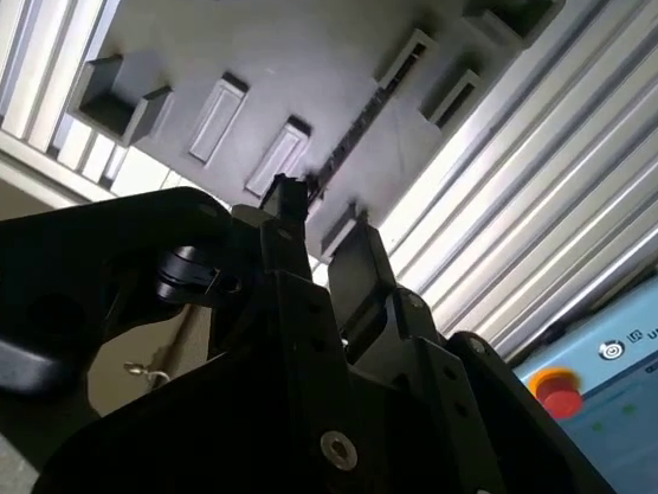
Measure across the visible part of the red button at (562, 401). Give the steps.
True size ≈ 2.9 cm
Opposite edges: (551, 378), (570, 416)
Size in pixels = √((570 - 551)² + (416 - 378)²) = 42 px
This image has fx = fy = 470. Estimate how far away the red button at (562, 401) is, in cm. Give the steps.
Distance from the camera = focal length × true size / size in pixels = 470 × 2.9 / 42 = 32.5 cm
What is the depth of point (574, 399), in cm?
33.1
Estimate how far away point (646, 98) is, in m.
0.283
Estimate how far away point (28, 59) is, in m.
0.295
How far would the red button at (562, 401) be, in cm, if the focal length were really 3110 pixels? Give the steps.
Distance from the camera = focal length × true size / size in pixels = 3110 × 2.9 / 42 = 214.7 cm
